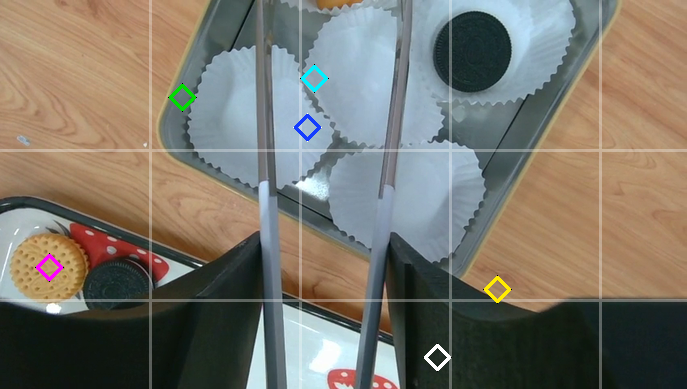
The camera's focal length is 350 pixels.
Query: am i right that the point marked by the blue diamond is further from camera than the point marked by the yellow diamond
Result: no
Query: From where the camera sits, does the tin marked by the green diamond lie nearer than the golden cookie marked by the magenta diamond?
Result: yes
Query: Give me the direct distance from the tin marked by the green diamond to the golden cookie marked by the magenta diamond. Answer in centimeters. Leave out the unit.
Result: 15.8
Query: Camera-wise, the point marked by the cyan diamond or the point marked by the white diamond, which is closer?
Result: point marked by the white diamond
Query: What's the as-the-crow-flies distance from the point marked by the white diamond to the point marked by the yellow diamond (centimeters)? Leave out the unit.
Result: 20.1
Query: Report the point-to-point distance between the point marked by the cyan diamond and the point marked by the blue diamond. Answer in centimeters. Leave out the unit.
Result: 2.9
